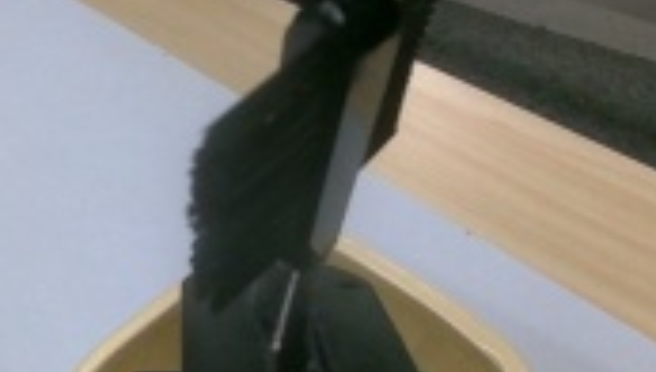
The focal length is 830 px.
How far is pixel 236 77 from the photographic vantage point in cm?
47.3

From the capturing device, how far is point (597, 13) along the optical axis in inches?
64.77

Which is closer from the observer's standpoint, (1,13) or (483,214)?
(483,214)

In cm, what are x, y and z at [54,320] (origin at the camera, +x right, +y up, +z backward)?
(-11.3, -5.5, -32.5)

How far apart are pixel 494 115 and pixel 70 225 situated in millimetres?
220

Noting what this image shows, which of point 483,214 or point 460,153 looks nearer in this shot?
point 483,214

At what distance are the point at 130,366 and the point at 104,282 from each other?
16.1cm

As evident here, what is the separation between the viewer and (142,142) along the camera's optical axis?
1.321 feet

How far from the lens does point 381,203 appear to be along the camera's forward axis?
1.211 feet

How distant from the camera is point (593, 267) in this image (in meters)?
0.367

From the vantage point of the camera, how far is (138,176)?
0.385 metres

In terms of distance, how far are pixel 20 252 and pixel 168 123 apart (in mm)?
102

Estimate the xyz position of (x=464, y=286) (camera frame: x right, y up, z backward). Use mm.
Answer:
(52, -40, -334)

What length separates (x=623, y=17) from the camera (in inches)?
64.09

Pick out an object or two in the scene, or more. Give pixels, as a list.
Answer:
- thin black brush (312, 127)

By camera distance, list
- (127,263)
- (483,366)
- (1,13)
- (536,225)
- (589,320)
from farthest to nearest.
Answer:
(1,13)
(536,225)
(127,263)
(589,320)
(483,366)

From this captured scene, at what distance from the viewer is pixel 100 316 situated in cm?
32.6

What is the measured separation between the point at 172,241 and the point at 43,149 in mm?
99
